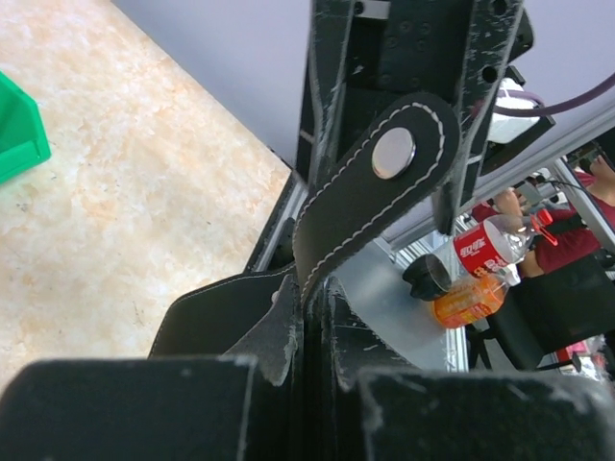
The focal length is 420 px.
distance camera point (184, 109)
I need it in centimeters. Somewhere near 74.2 cm.
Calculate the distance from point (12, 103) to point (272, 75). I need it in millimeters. It comes to 500 mm.
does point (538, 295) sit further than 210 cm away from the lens yes
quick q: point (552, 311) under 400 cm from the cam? yes
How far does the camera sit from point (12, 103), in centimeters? 44.3 cm or so.
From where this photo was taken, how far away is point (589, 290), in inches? 97.1 in, roughly.
